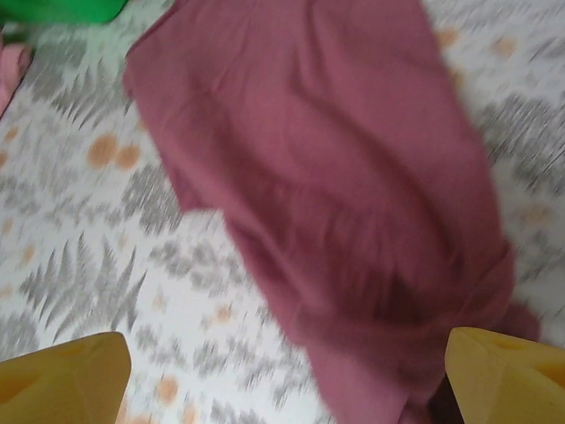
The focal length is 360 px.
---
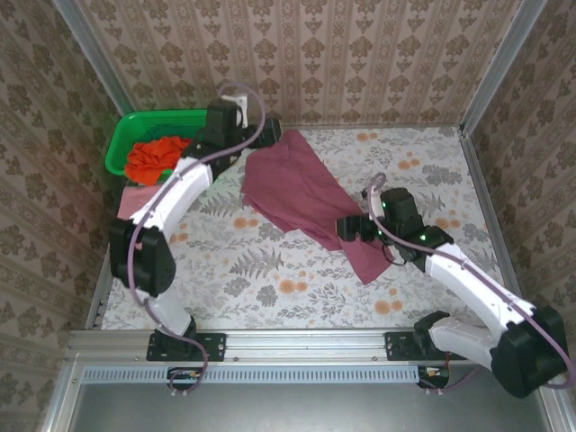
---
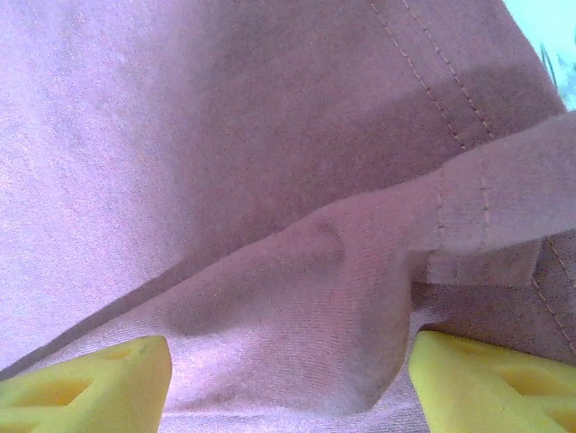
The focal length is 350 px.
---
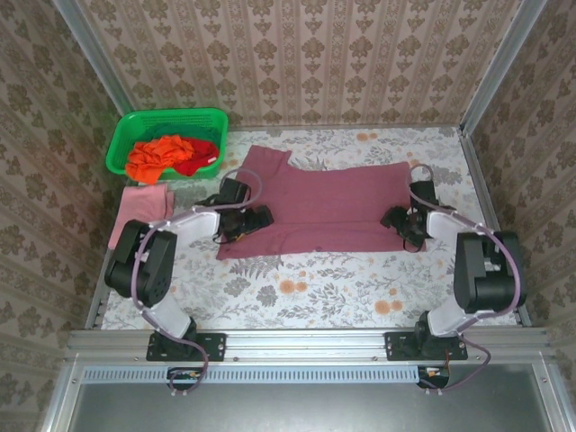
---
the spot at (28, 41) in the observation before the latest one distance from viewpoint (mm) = 116
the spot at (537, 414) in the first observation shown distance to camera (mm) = 62
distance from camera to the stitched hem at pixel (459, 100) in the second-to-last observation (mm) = 79
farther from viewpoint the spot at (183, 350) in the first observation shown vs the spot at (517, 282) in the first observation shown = spot at (183, 350) in the first observation shown
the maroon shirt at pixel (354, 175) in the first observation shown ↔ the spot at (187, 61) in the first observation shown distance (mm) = 220
